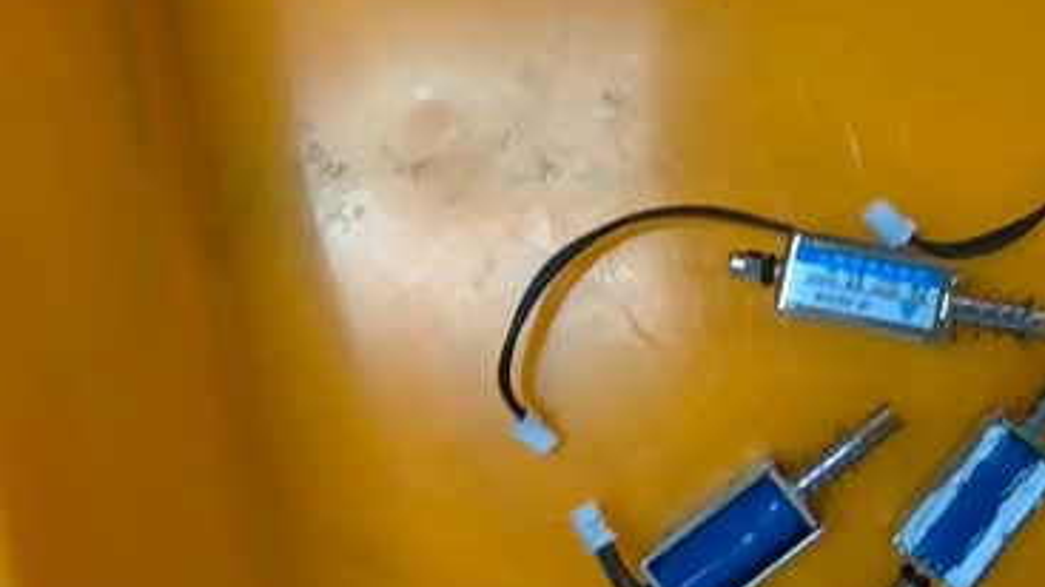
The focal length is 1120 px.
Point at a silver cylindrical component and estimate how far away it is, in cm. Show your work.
Pixel: (852, 448)
Edge pixels: (798, 494), (896, 412)
Span in pixels = sqrt((896 - 798)**2 + (494 - 412)**2) = 128 px
Real span ~ 2.3 cm
Distance from the camera = focal length * real span / span in pixels = 1120 * 2.3 / 128 = 20.1 cm
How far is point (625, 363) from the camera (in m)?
0.21
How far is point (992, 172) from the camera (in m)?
0.20
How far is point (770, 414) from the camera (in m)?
0.21
